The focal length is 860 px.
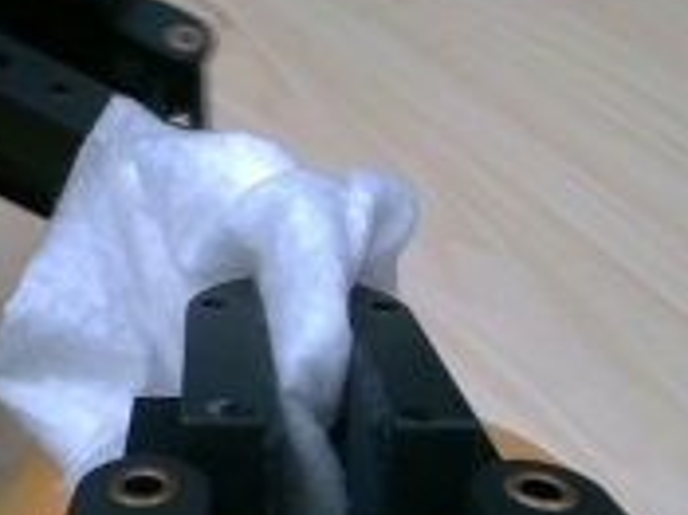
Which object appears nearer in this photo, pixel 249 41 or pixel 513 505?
pixel 513 505

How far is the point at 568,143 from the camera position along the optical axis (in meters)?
0.347

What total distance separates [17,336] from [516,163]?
25.7 cm

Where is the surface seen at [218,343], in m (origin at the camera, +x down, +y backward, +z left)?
(0.009, -0.085, 0.013)

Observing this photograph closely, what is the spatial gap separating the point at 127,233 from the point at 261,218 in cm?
2.2

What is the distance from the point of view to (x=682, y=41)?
40.2 cm

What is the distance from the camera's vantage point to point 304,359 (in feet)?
0.295

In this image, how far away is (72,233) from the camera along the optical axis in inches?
4.45

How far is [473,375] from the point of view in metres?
0.265

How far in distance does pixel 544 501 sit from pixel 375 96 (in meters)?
0.308

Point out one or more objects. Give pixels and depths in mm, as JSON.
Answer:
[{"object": "white wipe", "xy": [159, 288], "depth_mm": 108}]

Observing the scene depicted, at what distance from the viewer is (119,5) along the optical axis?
0.148 m

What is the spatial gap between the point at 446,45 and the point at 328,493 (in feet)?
1.091

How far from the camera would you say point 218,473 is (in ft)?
0.232

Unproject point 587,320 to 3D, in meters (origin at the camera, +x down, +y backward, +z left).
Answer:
(0.020, -0.284, -0.075)

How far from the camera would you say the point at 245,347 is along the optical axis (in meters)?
0.084

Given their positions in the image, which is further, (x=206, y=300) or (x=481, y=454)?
(x=206, y=300)
